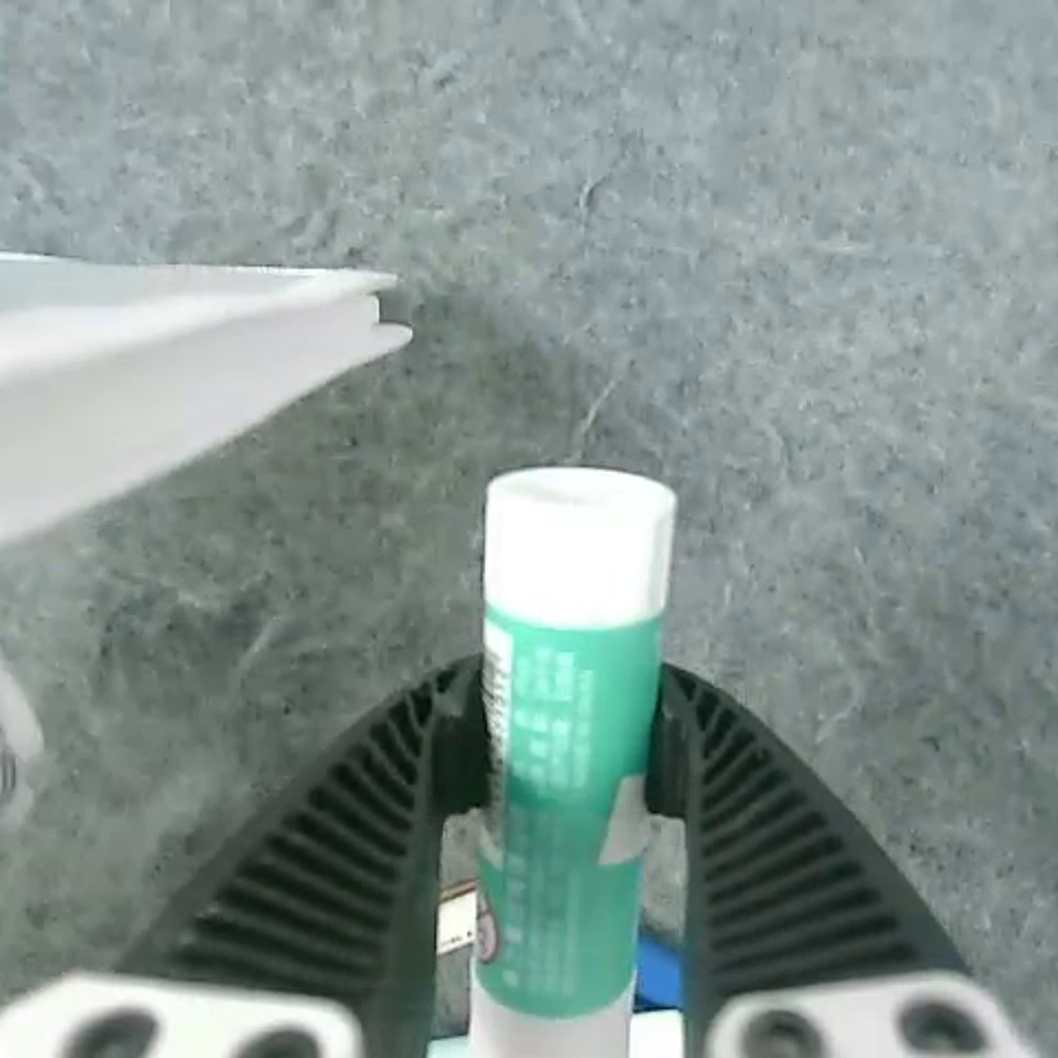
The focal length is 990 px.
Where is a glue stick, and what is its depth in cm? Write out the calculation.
Pixel: (576, 538)
Endpoints: (491, 761), (643, 766)
Size in pixels = √((643 - 491)² + (766 - 761)²) = 152 px
Actual size ≈ 1.9 cm
Depth = focal length · actual size / size in pixels = 990 · 1.9 / 152 = 12.4 cm
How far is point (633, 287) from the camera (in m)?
0.284
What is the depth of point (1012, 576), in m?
0.266
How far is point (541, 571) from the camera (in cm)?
11.5
